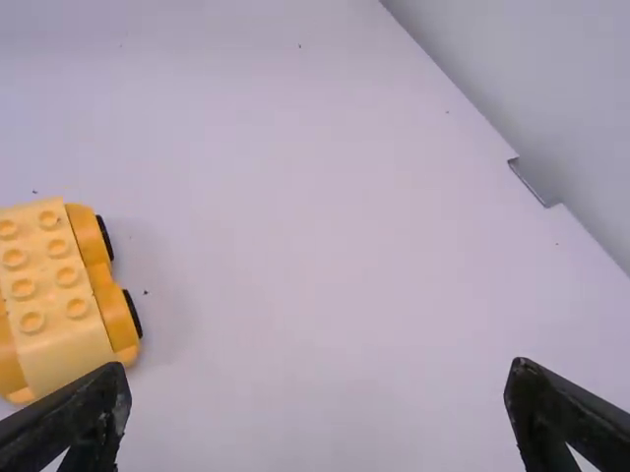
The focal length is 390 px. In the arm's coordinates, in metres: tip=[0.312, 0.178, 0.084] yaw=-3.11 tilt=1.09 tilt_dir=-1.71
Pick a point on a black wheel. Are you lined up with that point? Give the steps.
Black wheel: at (125, 292)
Going straight down, the gripper lands at: (240, 446)
Offset right in the image ≈ -0.067 m
Offset up in the image ≈ 0.061 m
Image right, in the arm's axes = (cos(yaw), sin(yaw)) = (cos(-3.11), sin(-3.11)) = (-1.000, -0.032)
Image up, in the arm's axes = (-sin(yaw), cos(yaw)) = (0.032, -1.000)
Move = offset right × image right + offset up × image up = -0.067 × (-1.000, -0.032) + 0.061 × (0.032, -1.000) = (0.069, -0.059) m
Target = tip + move = (0.312, 0.178) + (0.069, -0.059) = (0.381, 0.119) m
Length of the move = √(0.069² + (-0.059)²) = 0.091 m
Lined up (within 0.02 m)? 0.091 ≥ 0.02, so no
